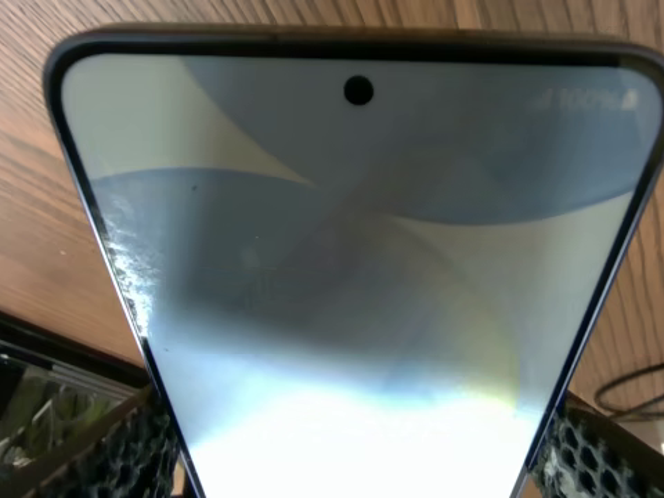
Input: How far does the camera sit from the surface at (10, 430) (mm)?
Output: 1169 mm
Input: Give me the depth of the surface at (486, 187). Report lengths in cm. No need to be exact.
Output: 6 cm
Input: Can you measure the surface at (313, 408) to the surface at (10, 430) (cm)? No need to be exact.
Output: 140 cm
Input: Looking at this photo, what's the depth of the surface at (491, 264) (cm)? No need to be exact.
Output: 7 cm
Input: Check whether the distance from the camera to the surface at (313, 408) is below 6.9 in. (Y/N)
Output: Y
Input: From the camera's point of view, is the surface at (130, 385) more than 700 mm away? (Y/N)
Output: N
